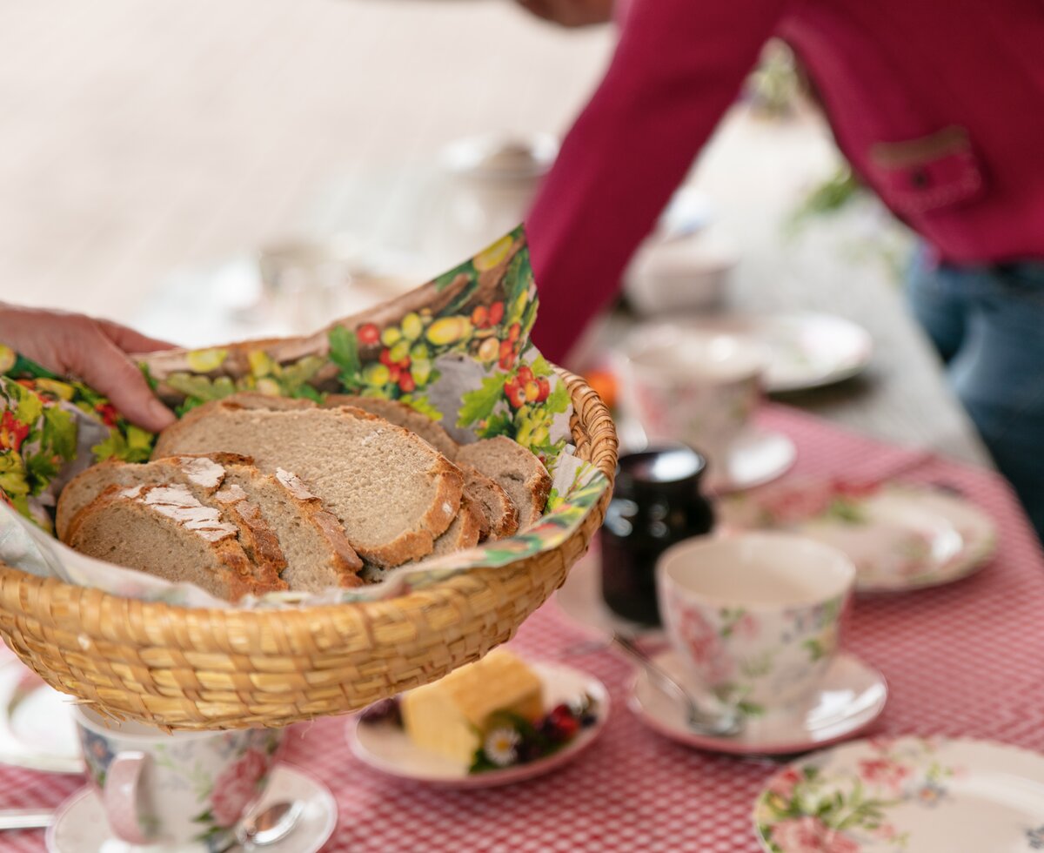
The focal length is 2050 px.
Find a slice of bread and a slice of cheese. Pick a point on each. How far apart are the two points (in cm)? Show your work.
Slice of bread: at (339, 470), depth ≈ 95.9 cm
Slice of cheese: at (470, 704), depth ≈ 104.2 cm
Offset across the image ≈ 13.4 cm
Depth offset = 104.2 - 95.9 = 8.3 cm
Distance = √(offset across the image² + depth offset²) = √(13.4² + 8.3²) = 15.8 cm
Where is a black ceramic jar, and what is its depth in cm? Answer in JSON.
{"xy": [649, 524], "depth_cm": 116.5}
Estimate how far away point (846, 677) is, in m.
1.100
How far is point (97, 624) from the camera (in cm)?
81.3
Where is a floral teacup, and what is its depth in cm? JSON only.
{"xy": [173, 778], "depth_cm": 95.7}
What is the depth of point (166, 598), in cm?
81.6
